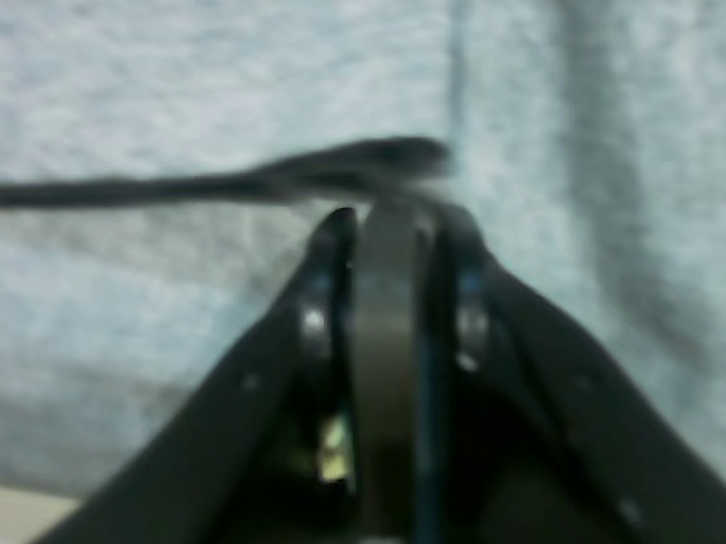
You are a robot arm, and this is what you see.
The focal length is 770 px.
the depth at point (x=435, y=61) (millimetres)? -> About 116 millimetres.
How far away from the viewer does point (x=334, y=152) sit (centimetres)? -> About 11.9 centimetres.
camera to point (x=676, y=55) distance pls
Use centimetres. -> About 11.5 centimetres.
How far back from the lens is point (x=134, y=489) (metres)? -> About 0.071 metres.
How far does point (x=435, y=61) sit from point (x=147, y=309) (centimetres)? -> About 5.8 centimetres.
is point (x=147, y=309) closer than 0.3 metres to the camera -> Yes.
